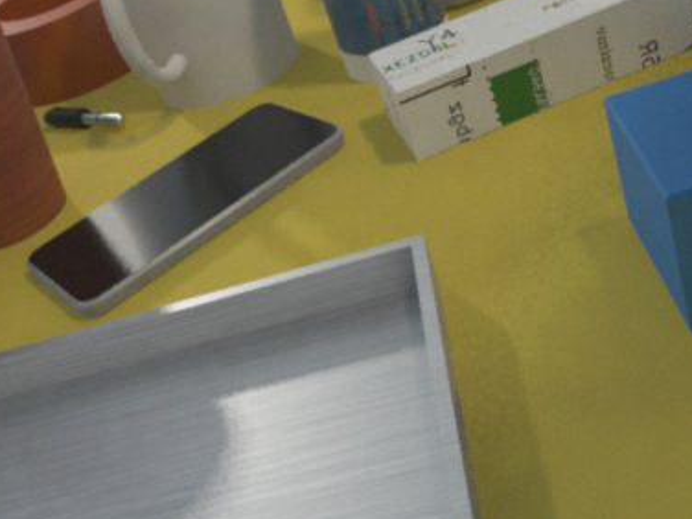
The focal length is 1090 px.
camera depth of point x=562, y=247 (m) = 0.382
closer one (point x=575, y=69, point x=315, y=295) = point x=315, y=295
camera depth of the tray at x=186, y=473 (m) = 0.345
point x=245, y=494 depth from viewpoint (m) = 0.331
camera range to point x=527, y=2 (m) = 0.466
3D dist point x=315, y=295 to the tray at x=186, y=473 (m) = 0.078
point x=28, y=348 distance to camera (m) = 0.397
